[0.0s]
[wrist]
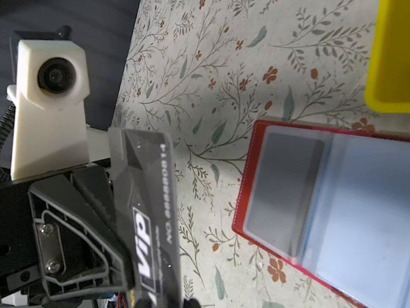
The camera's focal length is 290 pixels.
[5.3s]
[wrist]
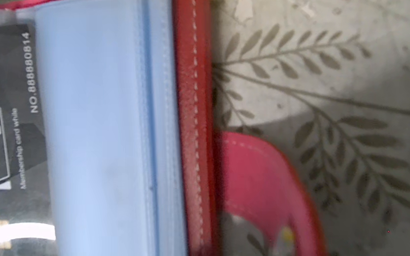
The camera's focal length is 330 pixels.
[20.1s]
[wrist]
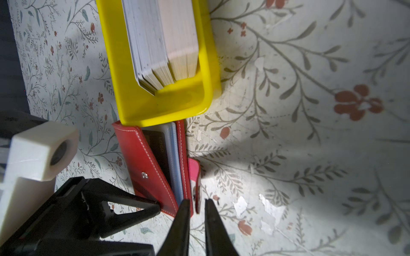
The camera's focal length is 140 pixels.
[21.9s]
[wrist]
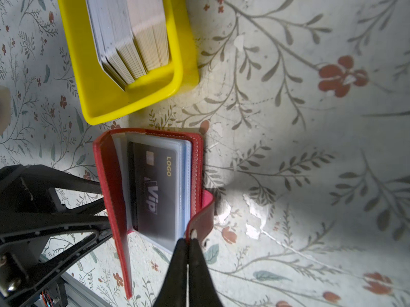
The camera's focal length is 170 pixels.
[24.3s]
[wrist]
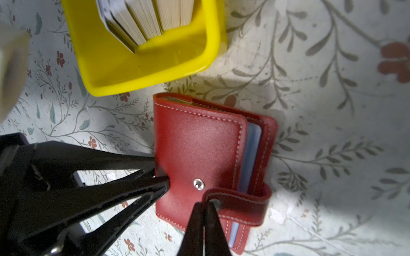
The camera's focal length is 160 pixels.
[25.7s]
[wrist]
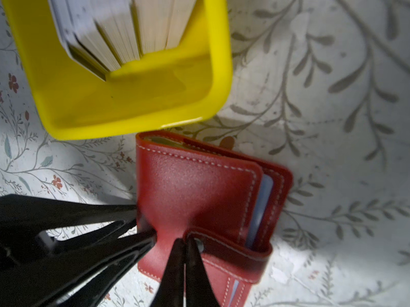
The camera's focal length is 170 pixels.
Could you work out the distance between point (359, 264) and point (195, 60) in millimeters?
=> 121 millimetres
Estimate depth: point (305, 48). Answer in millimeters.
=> 73 millimetres
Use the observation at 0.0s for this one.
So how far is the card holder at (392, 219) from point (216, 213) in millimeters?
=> 169 millimetres
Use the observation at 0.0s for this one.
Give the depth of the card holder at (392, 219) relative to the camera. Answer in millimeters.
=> 184 millimetres
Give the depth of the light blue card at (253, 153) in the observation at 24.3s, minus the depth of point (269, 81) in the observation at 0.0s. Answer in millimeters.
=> -200 millimetres
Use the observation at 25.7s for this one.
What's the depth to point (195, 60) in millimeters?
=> 85 millimetres
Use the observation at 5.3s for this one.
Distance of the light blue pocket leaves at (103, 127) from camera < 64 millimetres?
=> no
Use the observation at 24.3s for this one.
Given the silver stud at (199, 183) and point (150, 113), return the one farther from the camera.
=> point (150, 113)
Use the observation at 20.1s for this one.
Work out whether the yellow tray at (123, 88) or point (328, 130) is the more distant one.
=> the yellow tray at (123, 88)
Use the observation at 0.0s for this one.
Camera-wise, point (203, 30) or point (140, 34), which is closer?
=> point (203, 30)
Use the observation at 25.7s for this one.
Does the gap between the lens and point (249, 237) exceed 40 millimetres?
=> yes
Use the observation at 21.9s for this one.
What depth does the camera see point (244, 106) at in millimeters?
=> 115 millimetres
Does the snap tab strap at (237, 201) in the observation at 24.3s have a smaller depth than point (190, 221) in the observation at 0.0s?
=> yes
